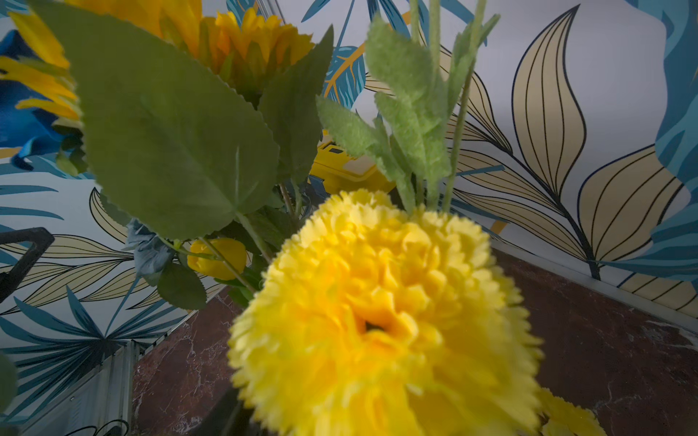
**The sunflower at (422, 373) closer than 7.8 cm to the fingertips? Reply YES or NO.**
YES

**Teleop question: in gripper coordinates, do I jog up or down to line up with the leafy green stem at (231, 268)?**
Move the gripper down.

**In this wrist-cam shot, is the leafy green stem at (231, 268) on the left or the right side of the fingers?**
For the leafy green stem at (231, 268), it's left.

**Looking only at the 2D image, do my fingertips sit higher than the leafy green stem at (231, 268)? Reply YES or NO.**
NO.

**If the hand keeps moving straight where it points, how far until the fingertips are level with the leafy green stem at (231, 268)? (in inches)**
3.8 in.

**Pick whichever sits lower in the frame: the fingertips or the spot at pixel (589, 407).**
The spot at pixel (589, 407) is lower in the frame.

